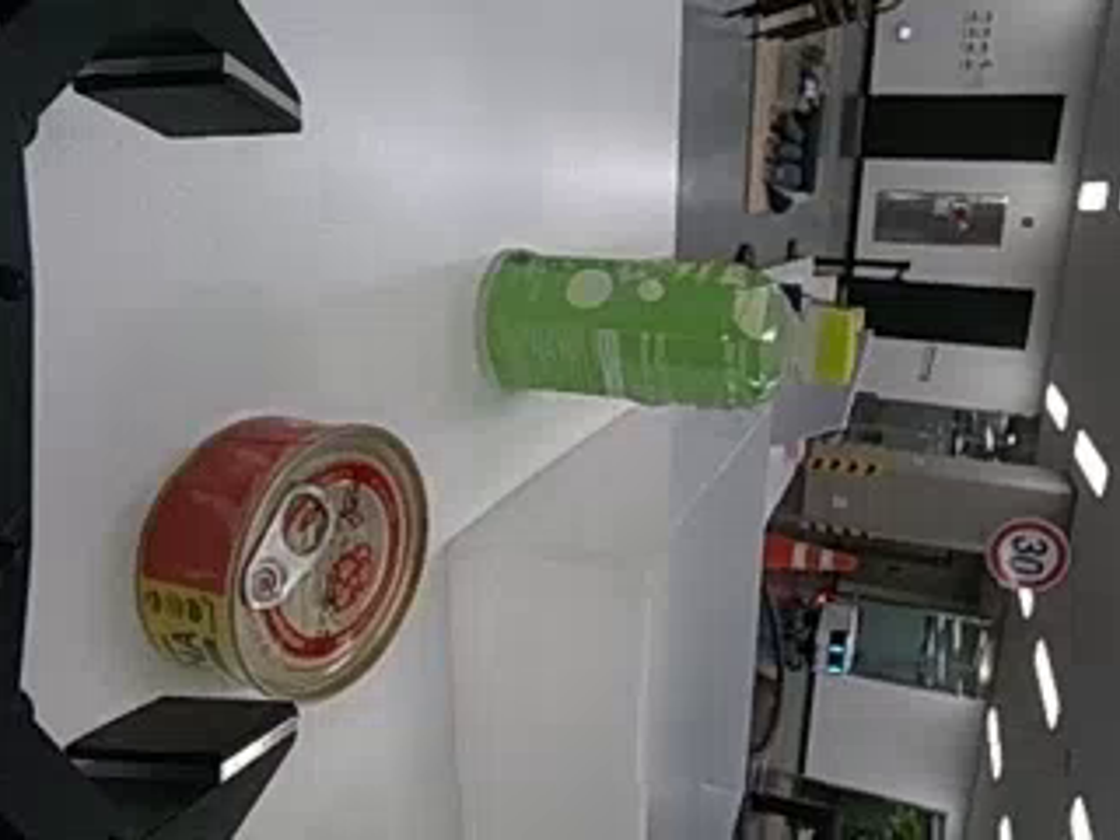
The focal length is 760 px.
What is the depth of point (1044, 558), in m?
4.627
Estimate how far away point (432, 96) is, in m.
0.293
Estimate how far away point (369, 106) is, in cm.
26.2
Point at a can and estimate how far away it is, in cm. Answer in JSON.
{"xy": [285, 530], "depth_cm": 19.6}
